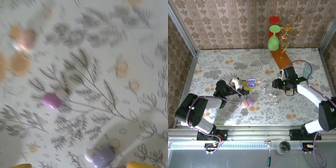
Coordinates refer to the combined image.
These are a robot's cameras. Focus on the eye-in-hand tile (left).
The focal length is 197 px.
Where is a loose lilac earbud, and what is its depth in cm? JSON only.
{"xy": [103, 156], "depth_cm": 17.0}
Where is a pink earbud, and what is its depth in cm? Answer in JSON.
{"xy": [51, 101], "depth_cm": 19.2}
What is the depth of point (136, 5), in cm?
16.6
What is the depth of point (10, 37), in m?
0.23
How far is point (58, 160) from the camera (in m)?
0.21
